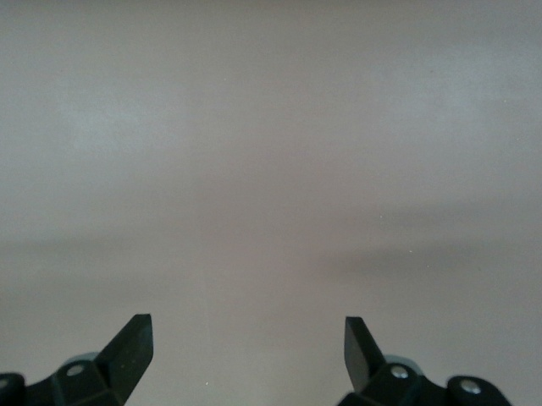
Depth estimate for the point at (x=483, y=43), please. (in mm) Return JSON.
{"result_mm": 496}
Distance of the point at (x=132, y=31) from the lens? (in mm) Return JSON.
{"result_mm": 489}
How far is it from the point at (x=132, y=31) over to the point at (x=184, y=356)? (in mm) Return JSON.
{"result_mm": 540}
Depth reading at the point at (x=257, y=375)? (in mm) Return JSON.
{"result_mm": 584}
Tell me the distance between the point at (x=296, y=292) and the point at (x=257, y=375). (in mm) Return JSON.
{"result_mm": 173}
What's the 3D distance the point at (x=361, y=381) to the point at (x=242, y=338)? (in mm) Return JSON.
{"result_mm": 488}
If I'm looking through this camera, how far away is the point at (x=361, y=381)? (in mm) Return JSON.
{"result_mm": 123}
